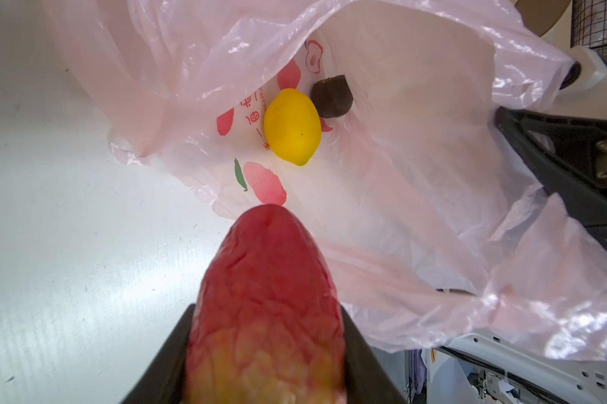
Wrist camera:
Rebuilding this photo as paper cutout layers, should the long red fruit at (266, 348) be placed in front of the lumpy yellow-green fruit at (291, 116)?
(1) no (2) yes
2
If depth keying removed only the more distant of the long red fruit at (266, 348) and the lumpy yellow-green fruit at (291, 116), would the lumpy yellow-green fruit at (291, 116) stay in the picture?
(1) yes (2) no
2
